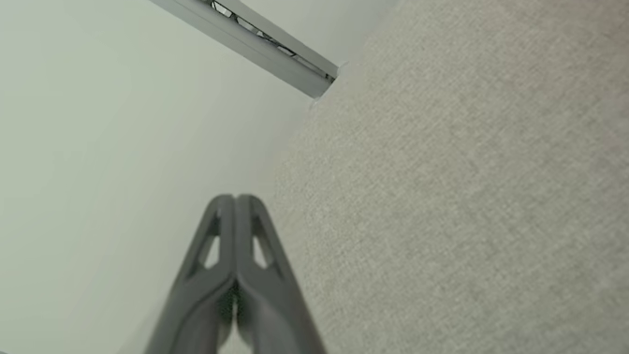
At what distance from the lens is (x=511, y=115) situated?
22.2 cm

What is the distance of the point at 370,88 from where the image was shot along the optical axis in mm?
347

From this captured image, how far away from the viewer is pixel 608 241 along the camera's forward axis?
166mm

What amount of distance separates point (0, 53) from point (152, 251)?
1.483 ft

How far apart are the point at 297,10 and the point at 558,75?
496 mm

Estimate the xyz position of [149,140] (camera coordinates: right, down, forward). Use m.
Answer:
(-0.275, -0.064, 0.735)

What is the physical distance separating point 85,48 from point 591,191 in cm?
65.5

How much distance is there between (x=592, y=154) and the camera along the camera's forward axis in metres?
0.183

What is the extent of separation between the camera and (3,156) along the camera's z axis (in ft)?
2.340

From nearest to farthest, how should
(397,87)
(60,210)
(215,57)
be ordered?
1. (397,87)
2. (215,57)
3. (60,210)

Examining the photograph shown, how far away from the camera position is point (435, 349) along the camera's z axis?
196 mm

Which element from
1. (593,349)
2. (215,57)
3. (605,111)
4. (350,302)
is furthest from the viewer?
(215,57)

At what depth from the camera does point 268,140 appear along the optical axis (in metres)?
0.768

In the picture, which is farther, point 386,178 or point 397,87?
point 397,87

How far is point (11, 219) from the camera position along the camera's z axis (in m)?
0.794

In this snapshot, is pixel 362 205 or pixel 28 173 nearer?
pixel 362 205

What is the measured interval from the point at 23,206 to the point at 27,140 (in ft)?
0.496

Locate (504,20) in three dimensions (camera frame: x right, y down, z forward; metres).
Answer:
(0.098, -0.082, 0.257)

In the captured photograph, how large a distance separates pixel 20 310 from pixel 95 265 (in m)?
0.253

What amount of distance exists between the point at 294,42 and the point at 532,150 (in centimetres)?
52.2

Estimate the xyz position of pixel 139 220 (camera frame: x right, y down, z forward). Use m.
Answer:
(-0.332, 0.082, 0.834)

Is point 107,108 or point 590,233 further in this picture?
point 107,108

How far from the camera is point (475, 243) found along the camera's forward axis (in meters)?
0.204
